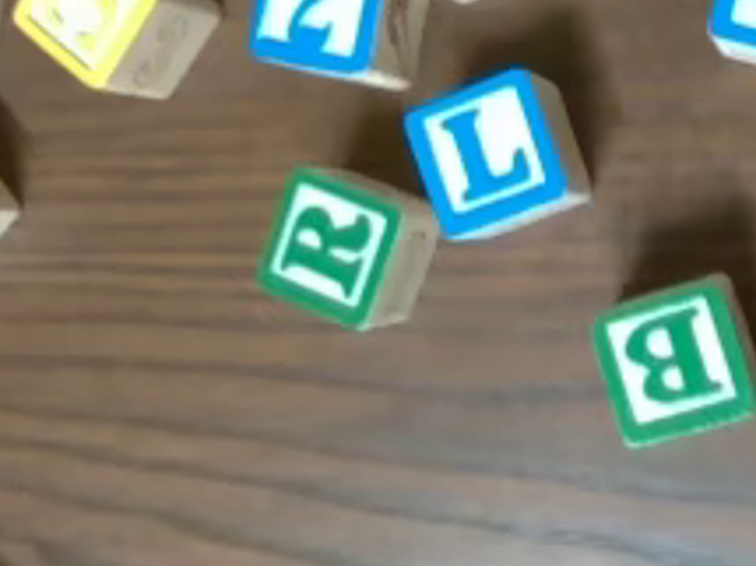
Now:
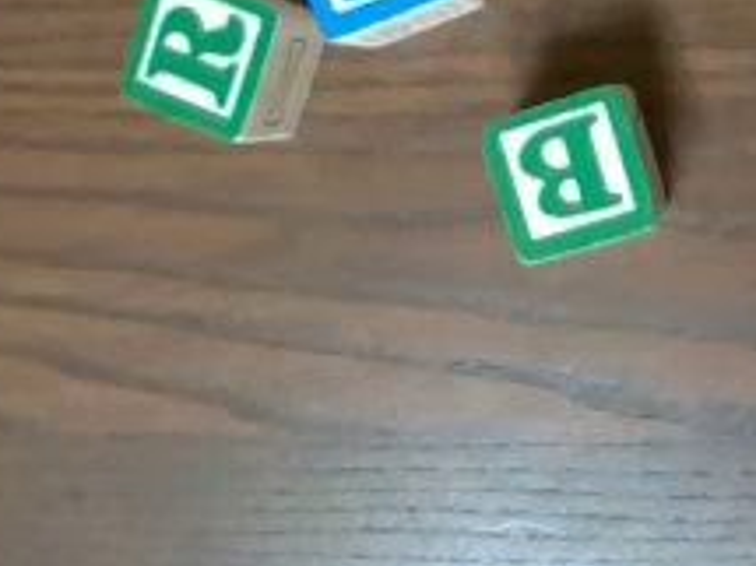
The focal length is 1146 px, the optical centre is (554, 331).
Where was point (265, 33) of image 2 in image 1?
[390, 231]
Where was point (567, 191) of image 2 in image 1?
[671, 378]
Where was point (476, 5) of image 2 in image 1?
[582, 200]
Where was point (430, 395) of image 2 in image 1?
[534, 562]
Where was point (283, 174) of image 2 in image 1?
[397, 351]
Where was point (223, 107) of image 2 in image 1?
[349, 297]
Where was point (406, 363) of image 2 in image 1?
[511, 532]
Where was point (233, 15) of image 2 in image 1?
[361, 215]
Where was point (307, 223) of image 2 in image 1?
[421, 397]
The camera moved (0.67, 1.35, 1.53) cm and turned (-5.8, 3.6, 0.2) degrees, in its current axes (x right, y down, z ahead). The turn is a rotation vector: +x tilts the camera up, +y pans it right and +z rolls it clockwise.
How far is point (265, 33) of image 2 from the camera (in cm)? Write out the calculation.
Same point in image 1: (390, 231)
Lens distortion: small
Without the rotation = (390, 231) rotated by (5.8, -3.6, -0.2) degrees = (312, 112)
Shift in y = 112 - 33 = 79 px
Pixels from centre = 112 - 331 = -219 px
Depth = (focal length × move down - pixels from centre × move ahead) / shift = (1146 × 1.35 - (-219) × 1.53) / 79 = (1547.1 - (-335.07)) / 79 = 1882.17 / 79 = 23.8 cm
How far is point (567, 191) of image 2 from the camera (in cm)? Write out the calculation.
Same point in image 1: (671, 378)
Lens distortion: small
Without the rotation = (671, 378) rotated by (5.8, -3.6, -0.2) degrees = (599, 262)
Shift in y = 262 - 191 = 71 px
Pixels from centre = 262 - 331 = -69 px
Depth = (focal length × move down - pixels from centre × move ahead) / shift = (1146 × 1.35 - (-69) × 1.53) / 71 = (1547.1 - (-105.57)) / 71 = 1652.67 / 71 = 23.3 cm
